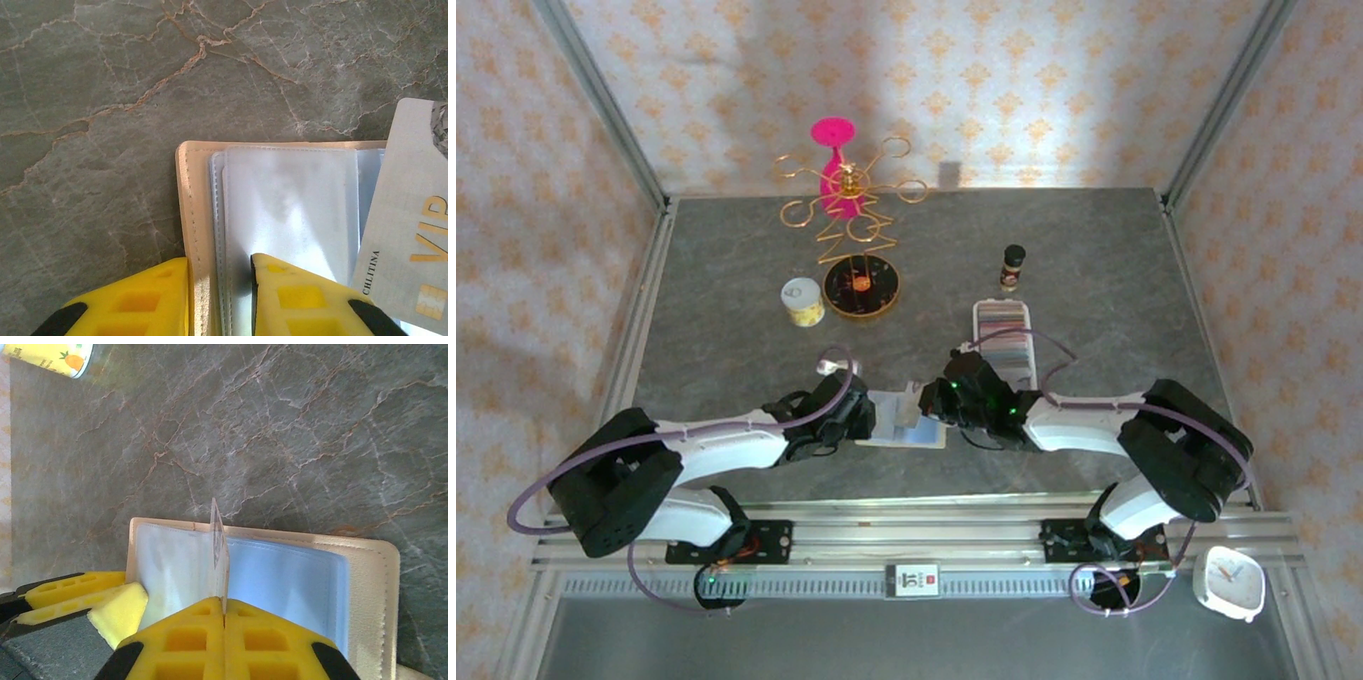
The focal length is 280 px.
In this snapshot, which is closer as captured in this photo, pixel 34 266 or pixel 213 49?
pixel 34 266

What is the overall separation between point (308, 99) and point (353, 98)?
2.6cm

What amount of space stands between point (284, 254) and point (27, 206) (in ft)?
0.289

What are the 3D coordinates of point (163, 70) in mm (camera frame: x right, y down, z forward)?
(-22, -37, 104)

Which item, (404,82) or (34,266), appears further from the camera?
(404,82)

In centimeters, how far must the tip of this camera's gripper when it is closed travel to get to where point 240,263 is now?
0.6

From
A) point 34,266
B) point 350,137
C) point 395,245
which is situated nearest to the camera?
point 34,266

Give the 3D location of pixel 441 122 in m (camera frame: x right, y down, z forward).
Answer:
(0.086, -0.018, 0.106)

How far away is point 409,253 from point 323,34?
10.2 cm

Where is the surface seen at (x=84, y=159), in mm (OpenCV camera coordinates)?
(-46, -3, 92)

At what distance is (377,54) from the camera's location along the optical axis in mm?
138

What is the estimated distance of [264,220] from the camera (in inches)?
3.90

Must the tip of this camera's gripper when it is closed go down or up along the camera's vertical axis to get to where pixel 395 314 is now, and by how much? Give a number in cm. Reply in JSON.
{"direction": "down", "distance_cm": 1.9}

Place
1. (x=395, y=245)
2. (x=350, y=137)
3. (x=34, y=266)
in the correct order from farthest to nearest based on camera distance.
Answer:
(x=350, y=137)
(x=395, y=245)
(x=34, y=266)

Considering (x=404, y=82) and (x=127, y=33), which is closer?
(x=127, y=33)

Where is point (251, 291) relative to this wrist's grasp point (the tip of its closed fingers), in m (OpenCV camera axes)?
(0.009, 0.008, 0.003)

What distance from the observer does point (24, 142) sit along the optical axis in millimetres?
87

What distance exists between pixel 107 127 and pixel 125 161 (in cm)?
1.4

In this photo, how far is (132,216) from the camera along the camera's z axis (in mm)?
95

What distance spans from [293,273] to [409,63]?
0.136m

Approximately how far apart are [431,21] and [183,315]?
7.67 inches

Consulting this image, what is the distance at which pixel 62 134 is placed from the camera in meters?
0.091

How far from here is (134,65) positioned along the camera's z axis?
3.96 inches

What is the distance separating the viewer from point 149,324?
56mm

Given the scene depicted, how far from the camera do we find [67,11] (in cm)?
9.5

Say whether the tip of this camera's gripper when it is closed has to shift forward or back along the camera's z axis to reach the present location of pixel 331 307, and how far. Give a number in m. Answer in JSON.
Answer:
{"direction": "back", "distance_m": 0.034}

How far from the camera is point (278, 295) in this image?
67 mm
